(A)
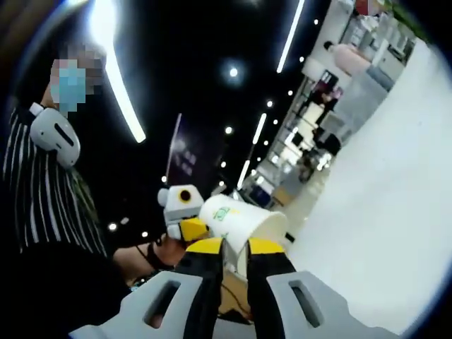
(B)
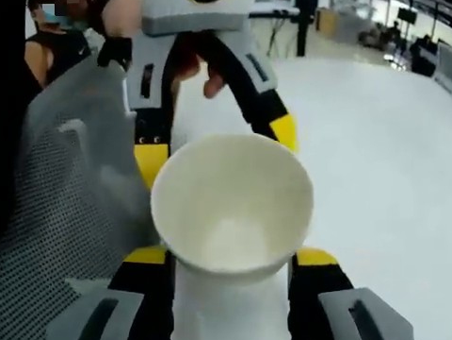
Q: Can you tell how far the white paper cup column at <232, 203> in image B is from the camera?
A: 119 millimetres
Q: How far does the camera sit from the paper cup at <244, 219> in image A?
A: 127 millimetres
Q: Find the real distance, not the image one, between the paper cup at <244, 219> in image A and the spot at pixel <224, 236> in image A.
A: 24 millimetres
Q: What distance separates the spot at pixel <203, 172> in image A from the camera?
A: 770 millimetres
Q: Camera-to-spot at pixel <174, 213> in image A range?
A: 246 millimetres
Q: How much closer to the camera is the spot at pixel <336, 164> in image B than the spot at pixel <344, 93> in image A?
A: 517 millimetres
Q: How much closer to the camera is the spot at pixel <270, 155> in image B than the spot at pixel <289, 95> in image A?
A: 4478 millimetres
